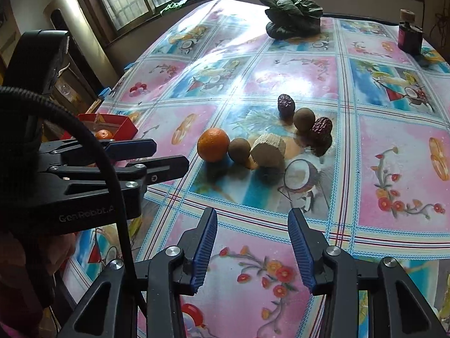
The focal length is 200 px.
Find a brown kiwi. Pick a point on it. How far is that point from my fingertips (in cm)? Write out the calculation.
Where the fingertips would meet: at (251, 218), depth ~ 12.9 cm
Brown kiwi: at (239, 150), depth ~ 17.6 cm
Ahead = object depth - fingertip depth = 17.6 - 12.9 = 4.7 cm
Right of the fingertips ~ -1.0 cm
Down from the fingertips ~ -4.9 cm
Total distance = sqrt(ahead**2 + right**2 + down**2) = sqrt(4.7**2 + (-1.0)**2 + (-4.9)**2) = 6.9 cm
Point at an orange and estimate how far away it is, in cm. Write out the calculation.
Location: (213, 145)
Edge pixels: (203, 159), (222, 129)
Span in the image = sqrt((222 - 203)**2 + (159 - 129)**2) = 36 px
Actual span ~ 3.3 cm
Depth = focal length * actual span / span in the image = 200 * 3.3 / 36 = 18.3 cm
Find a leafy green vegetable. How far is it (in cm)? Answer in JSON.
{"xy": [293, 15], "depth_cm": 32.2}
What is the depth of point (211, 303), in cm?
11.8
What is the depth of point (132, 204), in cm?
8.6
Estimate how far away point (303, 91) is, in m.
0.229
